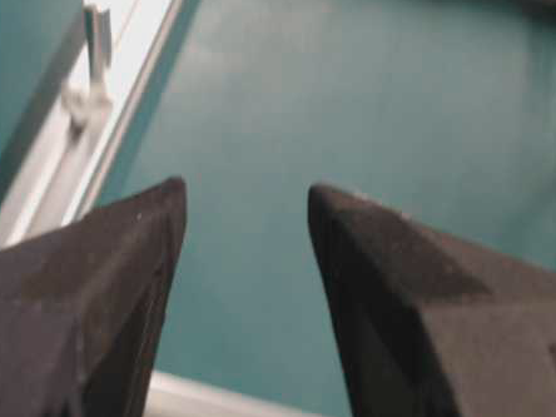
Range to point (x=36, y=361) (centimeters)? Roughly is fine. ~7cm
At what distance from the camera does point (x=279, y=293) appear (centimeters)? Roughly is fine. ~36cm
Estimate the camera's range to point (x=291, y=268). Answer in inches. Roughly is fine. ~14in
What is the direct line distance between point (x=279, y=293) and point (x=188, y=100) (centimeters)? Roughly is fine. ~12cm
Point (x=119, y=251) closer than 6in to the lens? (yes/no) yes
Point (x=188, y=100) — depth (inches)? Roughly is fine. ~16in
